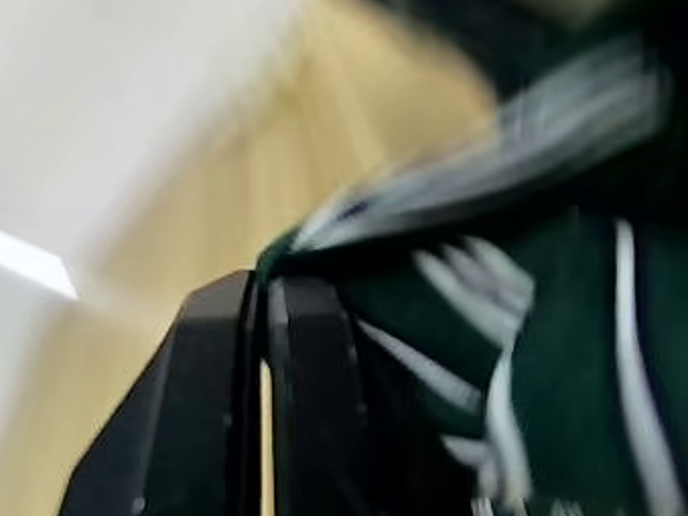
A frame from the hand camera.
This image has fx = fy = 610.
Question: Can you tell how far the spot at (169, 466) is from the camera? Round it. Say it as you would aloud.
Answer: Six centimetres

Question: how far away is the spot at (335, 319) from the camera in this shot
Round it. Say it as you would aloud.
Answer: Eight centimetres

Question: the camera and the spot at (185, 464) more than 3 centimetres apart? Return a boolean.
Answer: True

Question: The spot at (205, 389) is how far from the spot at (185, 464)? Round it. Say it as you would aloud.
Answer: One centimetre

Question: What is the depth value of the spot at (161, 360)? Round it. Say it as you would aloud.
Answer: Seven centimetres

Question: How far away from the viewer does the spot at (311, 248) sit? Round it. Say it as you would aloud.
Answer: Nine centimetres

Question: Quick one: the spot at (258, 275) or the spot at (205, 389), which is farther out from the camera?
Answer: The spot at (258, 275)

